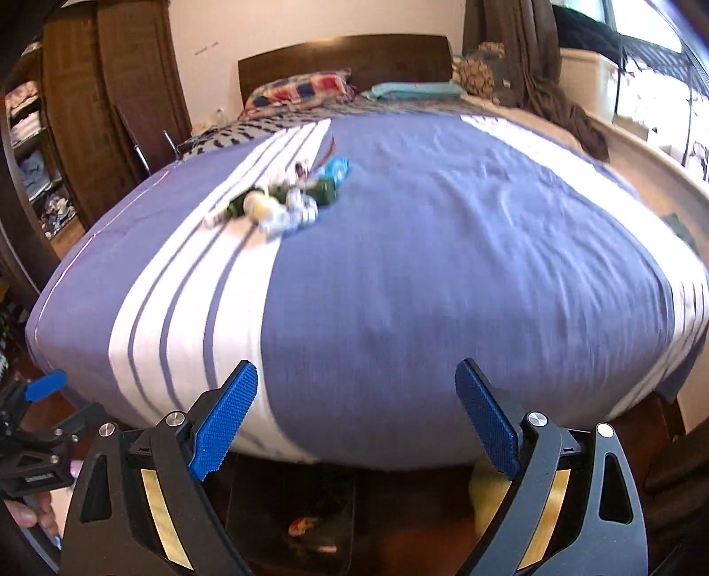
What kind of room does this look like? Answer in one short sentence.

It looks like a bedroom.

Which lies at a shorter distance from the camera: the spot at (239, 174) or the spot at (237, 254)?

the spot at (237, 254)

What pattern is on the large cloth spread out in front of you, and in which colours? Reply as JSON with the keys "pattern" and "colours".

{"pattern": "stripes", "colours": ["blue", "white"]}

the depth at the spot at (392, 340)? I need it in cm. Roughly is fine.

18 cm

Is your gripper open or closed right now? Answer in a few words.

It's open.

Please identify which of the spot at (300, 152) and the cover at (442, 266) is nearest the camera.

the cover at (442, 266)

